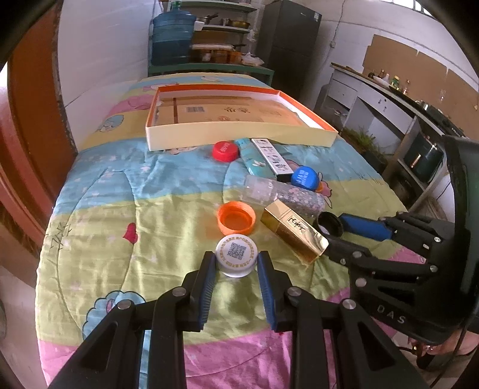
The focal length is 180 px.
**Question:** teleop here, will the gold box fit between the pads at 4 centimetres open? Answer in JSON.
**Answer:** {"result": true}

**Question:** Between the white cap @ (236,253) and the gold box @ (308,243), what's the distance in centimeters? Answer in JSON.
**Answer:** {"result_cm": 5.4}

